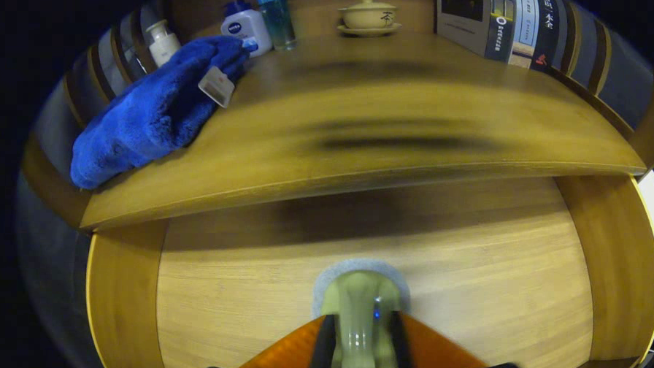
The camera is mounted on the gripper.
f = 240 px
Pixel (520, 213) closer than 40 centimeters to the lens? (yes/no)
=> Yes.
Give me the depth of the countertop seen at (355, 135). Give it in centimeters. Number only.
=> 12.2
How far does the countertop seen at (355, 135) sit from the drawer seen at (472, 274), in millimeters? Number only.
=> 169
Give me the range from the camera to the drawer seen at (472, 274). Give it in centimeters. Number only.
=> 16.7
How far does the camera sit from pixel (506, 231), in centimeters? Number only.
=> 18.4
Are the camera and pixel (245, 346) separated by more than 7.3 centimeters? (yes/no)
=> Yes.
